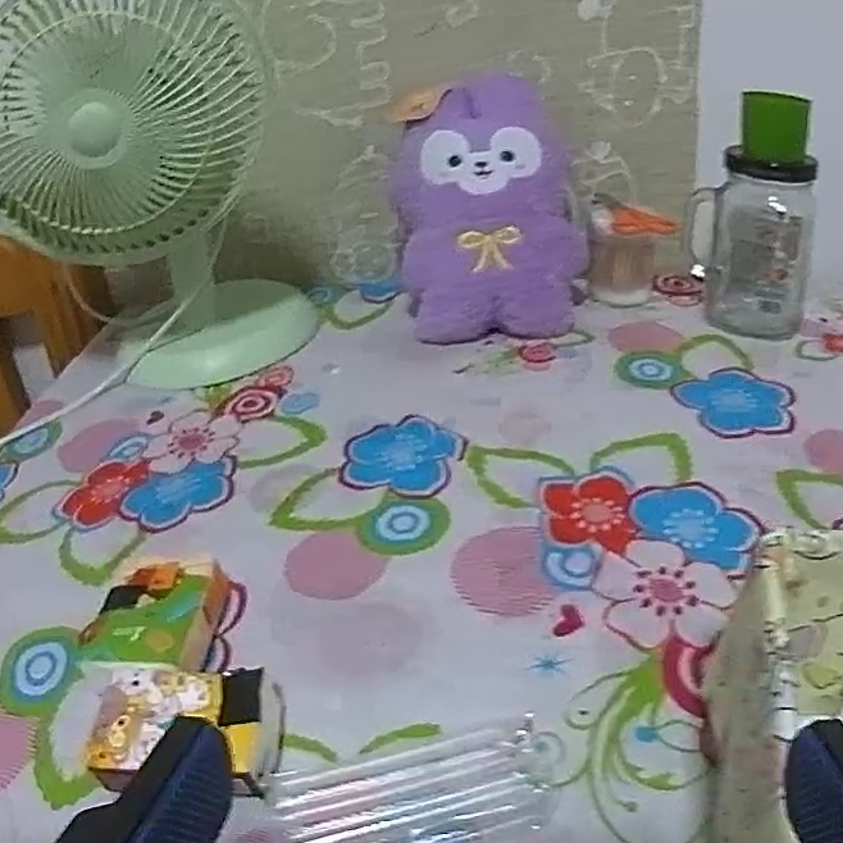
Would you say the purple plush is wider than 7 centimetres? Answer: Yes.
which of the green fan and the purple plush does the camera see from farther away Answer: The purple plush.
